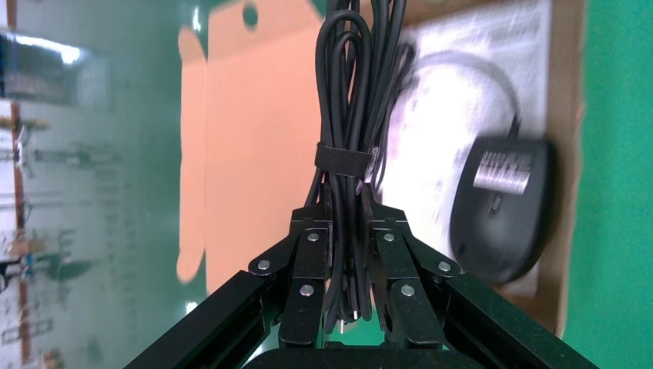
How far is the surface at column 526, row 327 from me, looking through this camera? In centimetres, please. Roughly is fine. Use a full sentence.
The depth of the surface at column 526, row 327 is 8 cm.
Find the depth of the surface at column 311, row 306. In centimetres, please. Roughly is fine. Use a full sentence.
The estimated depth of the surface at column 311, row 306 from the camera is 9 cm.
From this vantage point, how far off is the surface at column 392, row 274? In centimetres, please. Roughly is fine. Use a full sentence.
The surface at column 392, row 274 sits 10 cm from the camera.
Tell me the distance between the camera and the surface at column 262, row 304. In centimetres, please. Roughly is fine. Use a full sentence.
The range from the camera to the surface at column 262, row 304 is 10 cm.
